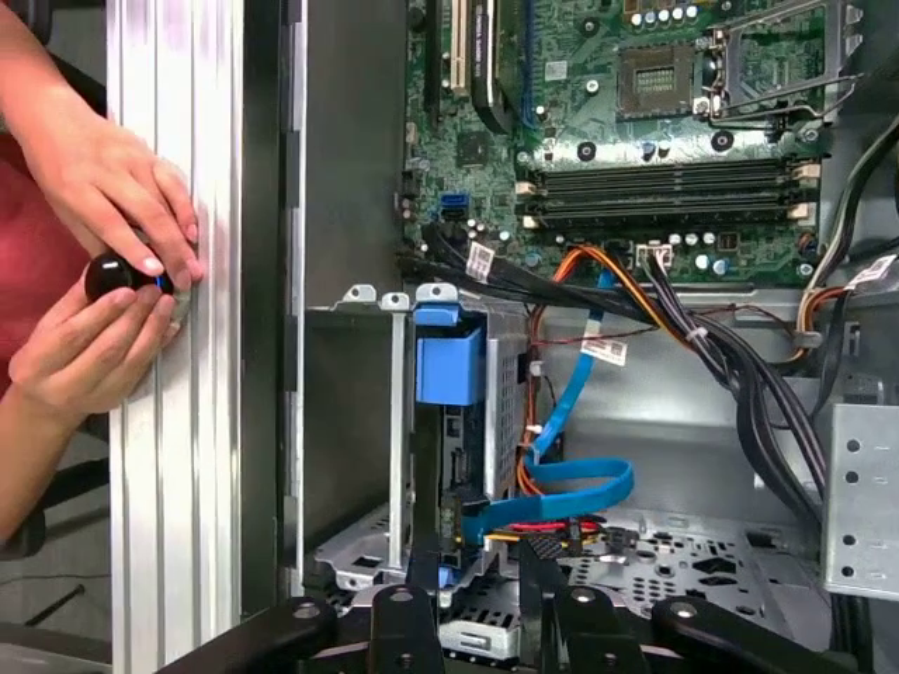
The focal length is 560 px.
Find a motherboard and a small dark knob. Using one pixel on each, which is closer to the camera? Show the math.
Motherboard: pixel (632, 127), depth: about 33.0 cm
Small dark knob: pixel (107, 274), depth: about 41.3 cm
Compare the depths: 33.0 < 41.3
Answer: motherboard
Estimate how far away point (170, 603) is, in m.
0.479
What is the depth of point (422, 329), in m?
0.227
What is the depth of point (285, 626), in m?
0.103
